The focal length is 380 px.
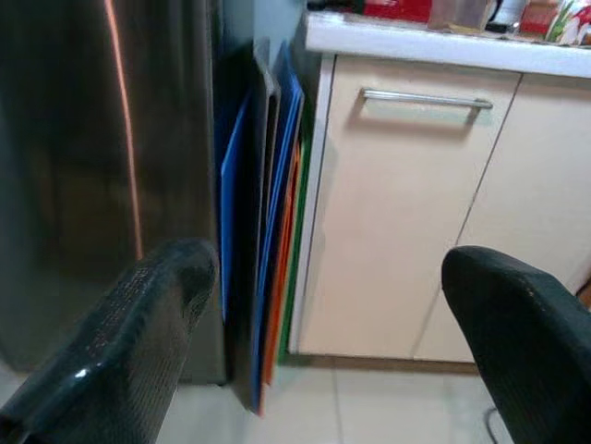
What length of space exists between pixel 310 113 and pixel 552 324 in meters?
0.582

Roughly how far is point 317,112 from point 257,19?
1.819 feet

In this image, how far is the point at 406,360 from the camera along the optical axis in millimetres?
978

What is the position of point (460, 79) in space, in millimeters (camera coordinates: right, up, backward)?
(244, 215, -565)

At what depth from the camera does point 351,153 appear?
62.8cm

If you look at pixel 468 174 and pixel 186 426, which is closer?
pixel 468 174

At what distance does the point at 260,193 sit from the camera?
56.5 cm

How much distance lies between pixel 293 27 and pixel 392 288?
2.377 ft

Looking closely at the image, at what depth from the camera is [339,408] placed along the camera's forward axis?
866 mm

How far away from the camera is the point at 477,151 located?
2.061 feet

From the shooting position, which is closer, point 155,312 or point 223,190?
point 155,312

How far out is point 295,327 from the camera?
0.857 m

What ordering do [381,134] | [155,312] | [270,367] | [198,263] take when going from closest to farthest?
[155,312], [198,263], [381,134], [270,367]

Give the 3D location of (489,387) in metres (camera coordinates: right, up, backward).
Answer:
(0.042, -0.036, -0.082)

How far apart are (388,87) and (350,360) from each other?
690mm

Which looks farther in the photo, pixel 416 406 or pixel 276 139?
pixel 416 406

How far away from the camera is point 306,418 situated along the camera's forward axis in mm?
845

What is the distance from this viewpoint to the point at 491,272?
0.081 m

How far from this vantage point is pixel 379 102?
58.2 cm

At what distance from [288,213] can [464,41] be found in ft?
1.177

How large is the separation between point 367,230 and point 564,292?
0.646 m

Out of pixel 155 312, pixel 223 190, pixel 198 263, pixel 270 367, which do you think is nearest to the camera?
pixel 155 312

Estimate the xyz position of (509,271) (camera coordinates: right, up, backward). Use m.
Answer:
(0.043, -0.010, -0.077)
